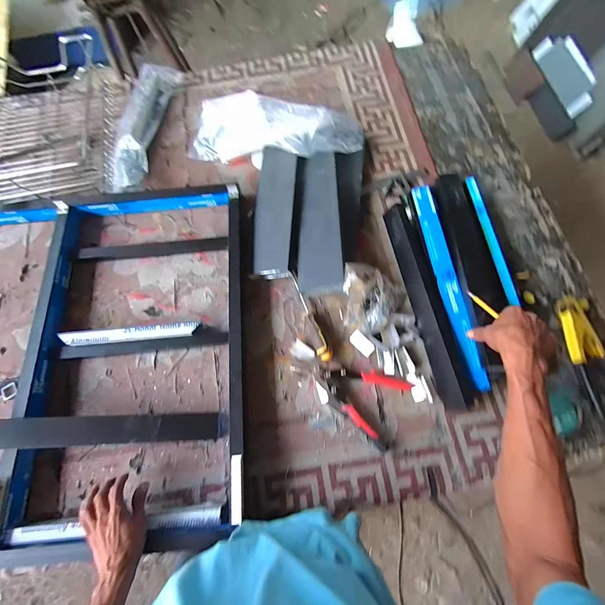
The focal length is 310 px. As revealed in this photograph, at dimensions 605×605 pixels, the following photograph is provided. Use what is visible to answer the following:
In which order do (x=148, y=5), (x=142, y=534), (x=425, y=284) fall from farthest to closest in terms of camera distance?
(x=148, y=5) → (x=425, y=284) → (x=142, y=534)

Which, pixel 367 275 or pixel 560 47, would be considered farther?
pixel 560 47

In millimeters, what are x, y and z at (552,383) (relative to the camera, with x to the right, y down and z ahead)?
(511, 167, 626)

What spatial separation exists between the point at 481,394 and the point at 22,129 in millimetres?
1398

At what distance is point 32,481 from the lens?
1.882ft

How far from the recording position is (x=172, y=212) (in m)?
0.778

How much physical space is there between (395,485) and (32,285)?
0.905 meters

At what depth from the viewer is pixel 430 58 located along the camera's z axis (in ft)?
3.054

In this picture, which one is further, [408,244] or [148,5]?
[148,5]

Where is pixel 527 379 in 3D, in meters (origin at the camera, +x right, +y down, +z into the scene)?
(0.284, 0.097, 0.386)

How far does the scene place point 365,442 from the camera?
0.583 m

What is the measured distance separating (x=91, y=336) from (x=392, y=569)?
4.118 feet

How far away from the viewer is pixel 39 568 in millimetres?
538

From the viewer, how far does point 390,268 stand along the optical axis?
27.51 inches

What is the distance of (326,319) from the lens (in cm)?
67.1

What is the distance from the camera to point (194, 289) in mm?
705

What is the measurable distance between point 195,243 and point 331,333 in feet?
1.303

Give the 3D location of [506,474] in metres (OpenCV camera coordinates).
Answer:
(0.246, 0.206, 0.368)

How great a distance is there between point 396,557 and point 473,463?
83.7 centimetres

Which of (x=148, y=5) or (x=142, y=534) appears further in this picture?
(x=148, y=5)

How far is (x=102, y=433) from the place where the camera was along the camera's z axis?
54.9cm

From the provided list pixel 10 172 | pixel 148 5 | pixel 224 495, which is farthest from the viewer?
pixel 148 5

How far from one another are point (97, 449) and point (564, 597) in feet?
2.310
